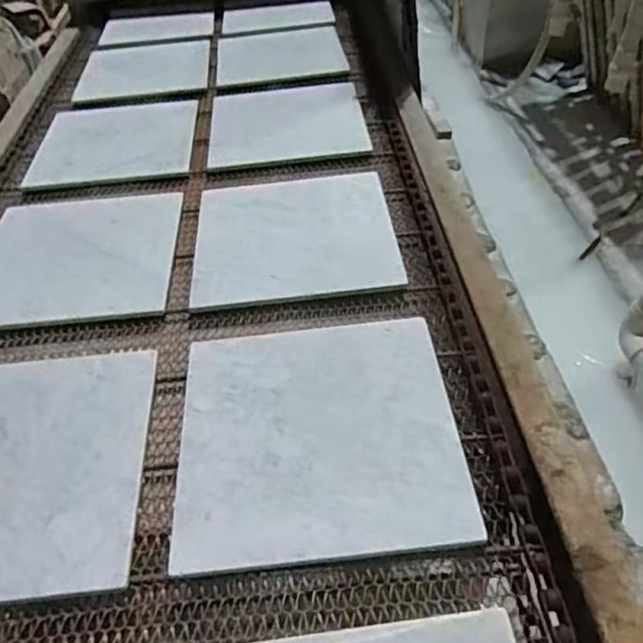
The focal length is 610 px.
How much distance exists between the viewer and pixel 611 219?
6.693 ft

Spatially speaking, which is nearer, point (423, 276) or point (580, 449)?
point (423, 276)

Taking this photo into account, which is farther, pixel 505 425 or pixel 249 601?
pixel 505 425

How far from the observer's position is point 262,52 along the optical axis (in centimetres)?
148.6

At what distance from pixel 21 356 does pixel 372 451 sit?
48.8 centimetres

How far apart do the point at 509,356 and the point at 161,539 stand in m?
0.443

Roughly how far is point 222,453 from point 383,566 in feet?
0.674

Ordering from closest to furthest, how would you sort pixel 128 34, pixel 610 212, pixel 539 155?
pixel 128 34 → pixel 610 212 → pixel 539 155

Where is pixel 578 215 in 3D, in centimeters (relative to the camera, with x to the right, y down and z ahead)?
(87.3, -36.1, 208.3)

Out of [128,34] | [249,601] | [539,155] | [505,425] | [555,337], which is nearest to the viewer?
[249,601]

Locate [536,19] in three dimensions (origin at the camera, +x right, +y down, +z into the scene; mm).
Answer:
(893, -1253, 2546)

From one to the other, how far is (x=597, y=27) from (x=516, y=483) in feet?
7.685

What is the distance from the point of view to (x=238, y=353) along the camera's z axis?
766mm

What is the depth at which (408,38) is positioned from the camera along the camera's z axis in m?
1.260

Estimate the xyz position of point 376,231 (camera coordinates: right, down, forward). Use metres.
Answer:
(0.084, -0.137, 0.929)

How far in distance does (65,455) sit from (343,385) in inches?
12.57

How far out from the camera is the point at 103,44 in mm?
1535

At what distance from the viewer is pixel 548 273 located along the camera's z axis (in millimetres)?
1923

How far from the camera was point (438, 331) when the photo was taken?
2.588 ft

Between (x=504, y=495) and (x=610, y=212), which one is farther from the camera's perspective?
(x=610, y=212)

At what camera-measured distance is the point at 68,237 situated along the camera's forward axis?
0.964m

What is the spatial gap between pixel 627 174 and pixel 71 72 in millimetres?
1860

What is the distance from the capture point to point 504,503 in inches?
23.88
